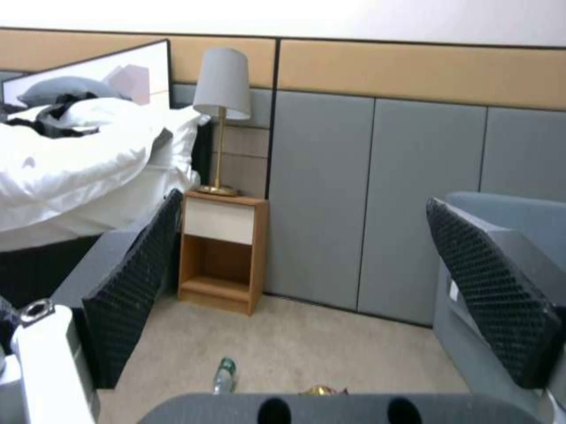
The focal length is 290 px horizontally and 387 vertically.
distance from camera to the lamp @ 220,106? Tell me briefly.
Close to 1.44 m.

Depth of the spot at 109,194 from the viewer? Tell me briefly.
1.00 m or so.

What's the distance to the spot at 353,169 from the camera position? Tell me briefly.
1.59 m, roughly.

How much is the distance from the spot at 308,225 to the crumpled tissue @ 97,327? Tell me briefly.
I can't see the crumpled tissue here.

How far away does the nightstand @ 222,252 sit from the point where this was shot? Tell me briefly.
The camera is 1.68 m from the nightstand @ 222,252.

